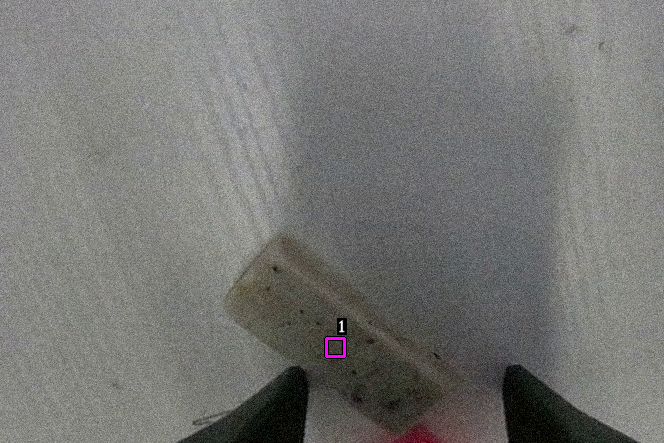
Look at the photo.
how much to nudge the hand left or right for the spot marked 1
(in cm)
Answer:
Left by 1.6cm
